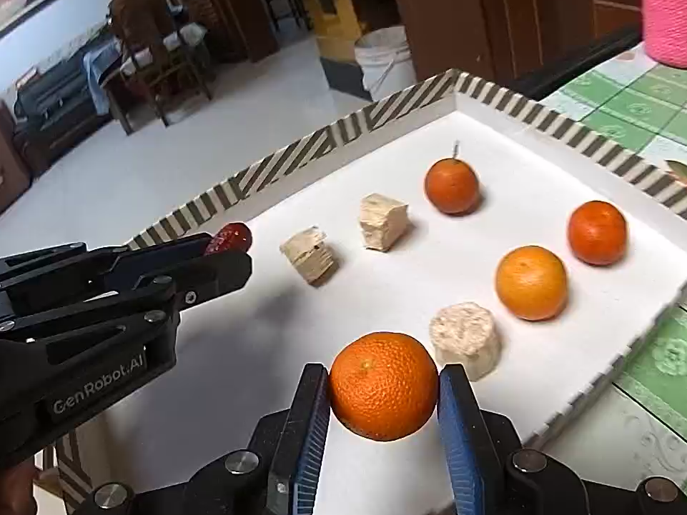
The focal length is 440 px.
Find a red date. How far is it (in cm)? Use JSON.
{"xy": [234, 234], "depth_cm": 19.3}
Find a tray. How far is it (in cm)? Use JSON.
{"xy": [246, 347], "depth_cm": 22.0}
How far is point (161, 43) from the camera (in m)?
2.475
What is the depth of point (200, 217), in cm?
26.2
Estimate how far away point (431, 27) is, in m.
1.427
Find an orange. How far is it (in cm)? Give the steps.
Position in the image: (385, 379)
Opposite edges: (383, 332), (383, 441)
Size in pixels = 441 - 332 = 109 px
Physical size ~ 2.9 cm
Depth = focal length * physical size / size in pixels = 440 * 2.9 / 109 = 11.7 cm
